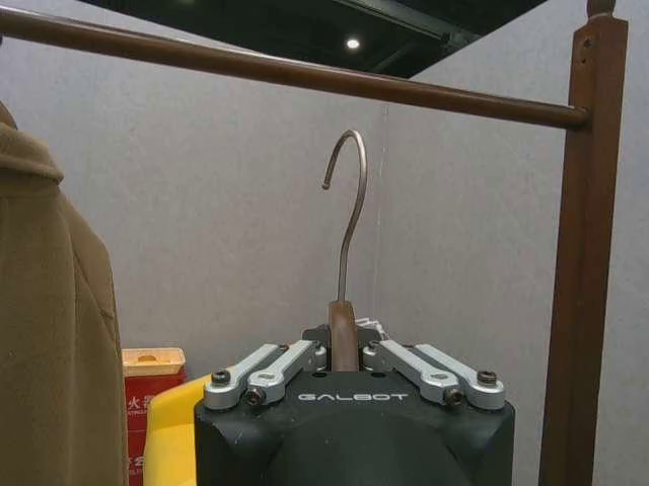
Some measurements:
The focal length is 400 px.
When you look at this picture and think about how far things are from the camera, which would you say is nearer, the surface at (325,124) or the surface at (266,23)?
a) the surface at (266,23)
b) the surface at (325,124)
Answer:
b)
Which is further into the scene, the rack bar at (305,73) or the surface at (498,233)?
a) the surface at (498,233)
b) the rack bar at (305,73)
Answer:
a)
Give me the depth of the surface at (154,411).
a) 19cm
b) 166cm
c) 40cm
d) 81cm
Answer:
b)
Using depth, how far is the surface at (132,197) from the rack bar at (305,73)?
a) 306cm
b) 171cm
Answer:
b)
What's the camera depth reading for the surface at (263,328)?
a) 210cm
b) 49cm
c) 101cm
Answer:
a)
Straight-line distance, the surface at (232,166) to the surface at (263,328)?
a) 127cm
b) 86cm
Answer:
b)
